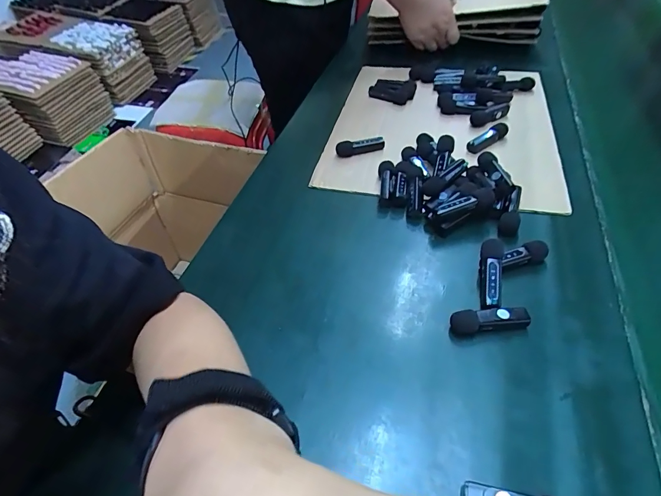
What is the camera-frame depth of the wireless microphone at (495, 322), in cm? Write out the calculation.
Opposite edges: (449, 325), (529, 314)
True size parallel to the image plane ≈ 6.8 cm
Size in pixels = √((529 - 449)² + (325 - 314)²) = 81 px
Focal length ≈ 380 px
Distance from the camera = focal length × true size / size in pixels = 380 × 6.8 / 81 = 31.9 cm
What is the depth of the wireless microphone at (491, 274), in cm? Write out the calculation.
Opposite edges: (492, 238), (488, 309)
True size parallel to the image plane ≈ 6.5 cm
Size in pixels = √((492 - 488)² + (309 - 238)²) = 71 px
Distance from the camera = focal length × true size / size in pixels = 380 × 6.5 / 71 = 34.8 cm
